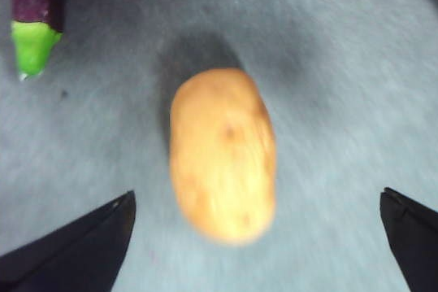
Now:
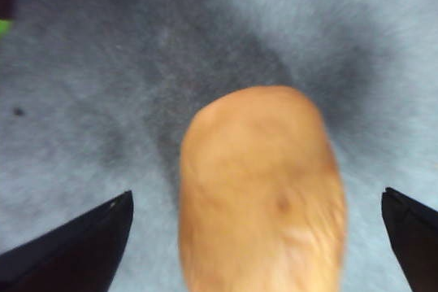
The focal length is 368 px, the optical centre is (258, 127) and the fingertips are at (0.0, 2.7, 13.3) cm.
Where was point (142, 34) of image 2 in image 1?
[146, 42]
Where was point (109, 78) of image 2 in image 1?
[125, 70]
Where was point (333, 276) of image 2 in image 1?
[263, 179]
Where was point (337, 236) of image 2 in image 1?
[264, 153]
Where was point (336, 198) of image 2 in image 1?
[263, 131]
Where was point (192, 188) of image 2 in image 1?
[177, 126]
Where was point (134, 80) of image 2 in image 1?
[141, 71]
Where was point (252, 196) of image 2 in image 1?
[210, 127]
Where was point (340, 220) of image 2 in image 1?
[266, 144]
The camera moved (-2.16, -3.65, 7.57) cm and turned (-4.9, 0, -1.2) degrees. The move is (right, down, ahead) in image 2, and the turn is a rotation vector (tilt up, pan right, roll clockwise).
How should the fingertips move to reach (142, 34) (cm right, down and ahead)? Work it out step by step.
Same point in image 1: (146, 42)
Lens distortion: small
With the camera's turn undone = (146, 42) rotated by (4.9, 0, 1.2) degrees = (145, 6)
Parallax in y = 6 - 34 = -28 px
Pixels from centre = 6 - 127 = -121 px
Depth = (focal length * move down - pixels from centre * move ahead) / parallax = (368 * (-3.65) - (-121) * 7.57) / (-28) = (-1343.2 - (-915.97)) / (-28) = -427.23 / (-28) = 15.3 cm
Right of the camera = (x - centre x) * depth / focal length = (142 - 258) * 15.3 / 368 = -4.8 cm
Down from the camera = (y - centre y) * depth / focal length = (34 - 127) * 15.3 / 368 = -3.9 cm
Offset = (right, down, depth) - fingertips = (-4.8, -3.9, 15.3) - (0.0, 2.7, 13.3) = (-4.8, -6.6, 2.0) cm
Between the fingers? no
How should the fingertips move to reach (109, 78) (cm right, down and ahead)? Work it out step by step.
Same point in image 1: (125, 70)
Lens distortion: small
With the camera's turn undone = (125, 70) rotated by (4.9, 0, 1.2) degrees = (124, 34)
Parallax in y = 34 - 78 = -44 px
Pixels from centre = 34 - 127 = -93 px
Depth = (focal length * move down - pixels from centre * move ahead) / parallax = (368 * (-3.65) - (-93) * 7.57) / (-44) = (-1343.2 - (-704.01)) / (-44) = -639.19 / (-44) = 14.5 cm
Right of the camera = (x - centre x) * depth / focal length = (109 - 258) * 14.5 / 368 = -5.9 cm
Down from the camera = (y - centre y) * depth / focal length = (78 - 127) * 14.5 / 368 = -1.9 cm
Offset = (right, down, depth) - fingertips = (-5.9, -1.9, 14.5) - (0.0, 2.7, 13.3) = (-5.9, -4.6, 1.2) cm
Between the fingers? no
